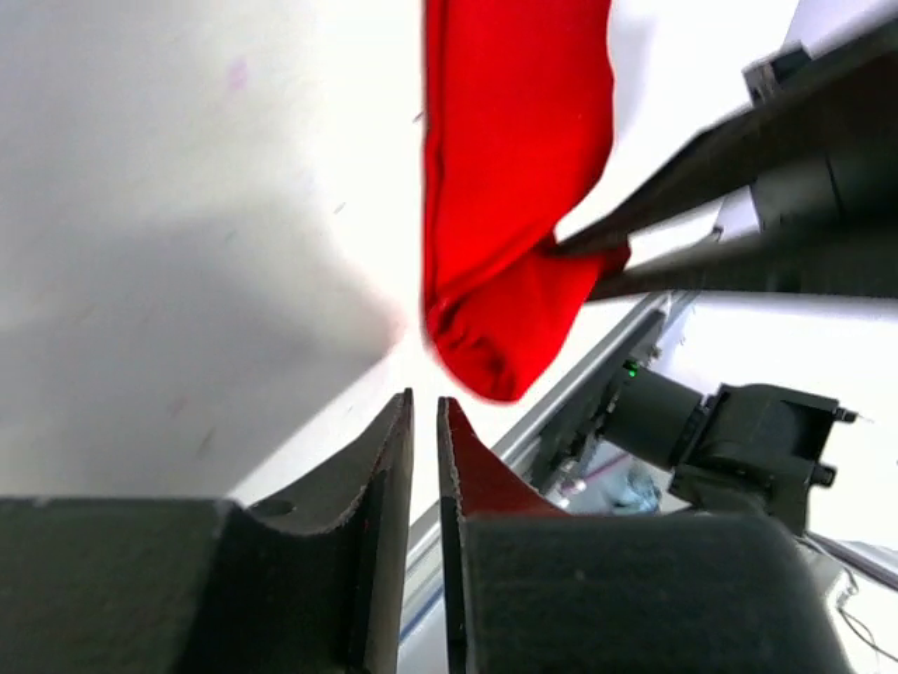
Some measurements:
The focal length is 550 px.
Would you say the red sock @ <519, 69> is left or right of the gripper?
Confirmed: right.
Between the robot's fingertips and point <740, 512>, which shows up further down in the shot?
In the shot, point <740, 512> appears further down.
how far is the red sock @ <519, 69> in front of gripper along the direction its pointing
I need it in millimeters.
Still 72 mm.
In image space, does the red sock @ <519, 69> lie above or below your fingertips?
In the shot, the red sock @ <519, 69> is above the fingertips.
